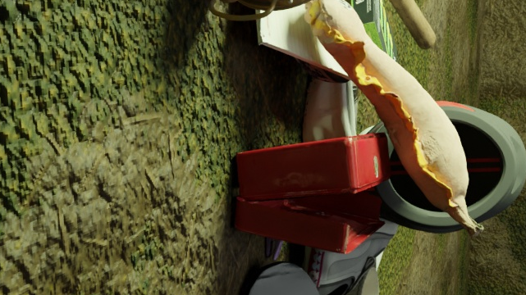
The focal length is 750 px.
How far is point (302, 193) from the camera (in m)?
0.716
